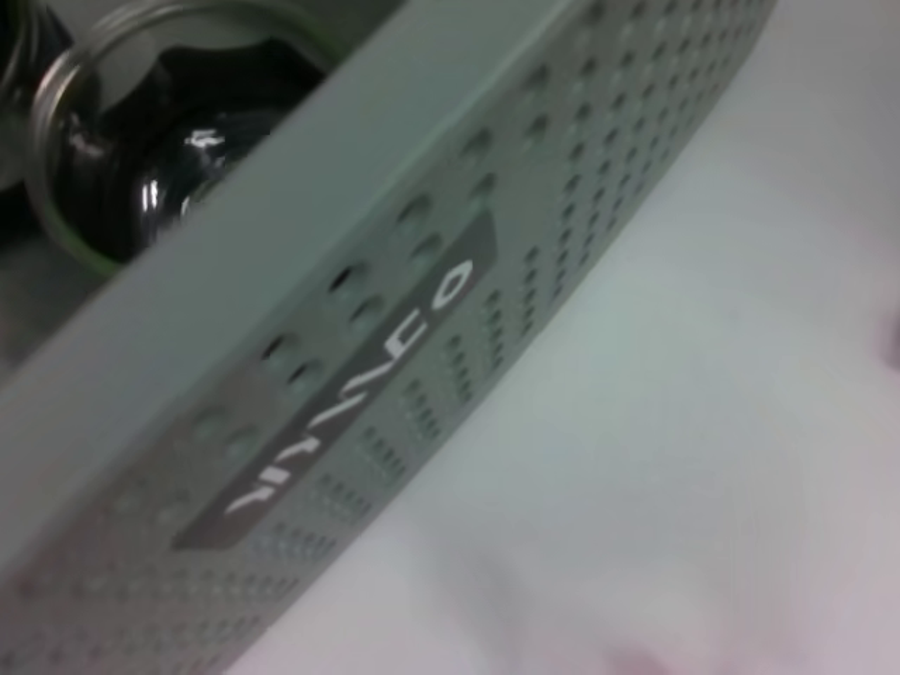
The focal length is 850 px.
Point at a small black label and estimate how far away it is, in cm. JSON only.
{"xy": [286, 460], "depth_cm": 11.3}
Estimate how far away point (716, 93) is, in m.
0.209
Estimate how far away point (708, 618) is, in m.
0.200
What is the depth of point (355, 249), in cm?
8.7
